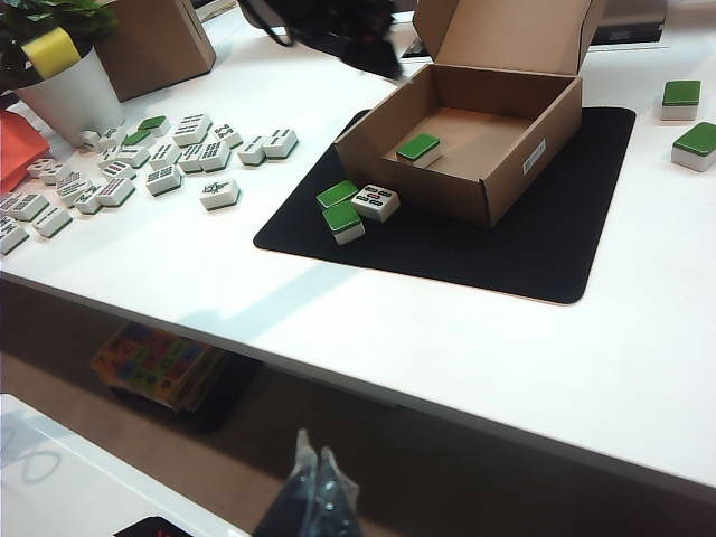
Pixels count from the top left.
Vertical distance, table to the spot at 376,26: 8.0 inches
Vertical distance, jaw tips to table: 10.3 inches
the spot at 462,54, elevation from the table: 2.6 inches
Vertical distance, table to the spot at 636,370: 0.0 inches
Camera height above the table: 13.7 inches
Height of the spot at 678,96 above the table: 0.8 inches
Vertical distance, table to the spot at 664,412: 0.0 inches
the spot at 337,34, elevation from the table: 7.6 inches
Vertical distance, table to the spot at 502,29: 3.4 inches
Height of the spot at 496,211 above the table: 0.7 inches
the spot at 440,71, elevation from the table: 2.1 inches
